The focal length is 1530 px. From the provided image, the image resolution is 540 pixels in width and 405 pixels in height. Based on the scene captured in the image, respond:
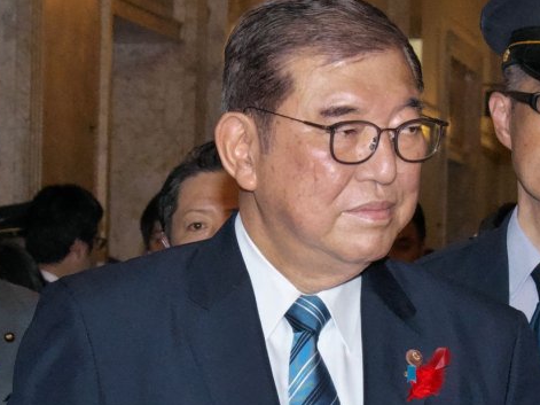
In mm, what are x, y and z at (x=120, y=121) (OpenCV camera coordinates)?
(-1153, -630, 11901)

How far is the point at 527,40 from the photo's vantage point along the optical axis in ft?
9.87

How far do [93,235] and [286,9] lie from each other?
14.3ft

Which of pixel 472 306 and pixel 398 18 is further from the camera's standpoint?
pixel 398 18

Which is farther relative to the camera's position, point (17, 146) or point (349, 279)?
point (17, 146)

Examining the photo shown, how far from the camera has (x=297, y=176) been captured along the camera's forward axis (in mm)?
2132

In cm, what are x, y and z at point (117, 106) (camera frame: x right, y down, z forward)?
(-118, -74, 1190)

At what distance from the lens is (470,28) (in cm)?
1871

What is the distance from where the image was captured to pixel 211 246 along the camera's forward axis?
7.30ft

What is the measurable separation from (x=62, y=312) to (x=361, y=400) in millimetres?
439

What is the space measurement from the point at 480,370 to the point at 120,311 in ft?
1.75

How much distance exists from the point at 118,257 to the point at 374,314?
8970mm

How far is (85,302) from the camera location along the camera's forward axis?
2057mm

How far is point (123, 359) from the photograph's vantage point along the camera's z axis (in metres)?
2.04

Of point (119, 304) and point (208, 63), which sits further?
point (208, 63)

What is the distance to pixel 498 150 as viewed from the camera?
2025 cm

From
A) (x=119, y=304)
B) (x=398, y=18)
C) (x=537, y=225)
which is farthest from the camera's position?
(x=398, y=18)

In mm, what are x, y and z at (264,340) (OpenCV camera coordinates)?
(-8, 191, 2124)

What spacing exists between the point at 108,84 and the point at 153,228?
539 cm

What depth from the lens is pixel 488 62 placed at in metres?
19.9

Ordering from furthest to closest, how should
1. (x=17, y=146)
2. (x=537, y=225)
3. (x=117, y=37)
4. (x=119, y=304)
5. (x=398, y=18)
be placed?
(x=398, y=18) → (x=117, y=37) → (x=17, y=146) → (x=537, y=225) → (x=119, y=304)

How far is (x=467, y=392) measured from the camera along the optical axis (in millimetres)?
2183

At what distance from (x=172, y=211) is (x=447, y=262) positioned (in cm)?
106
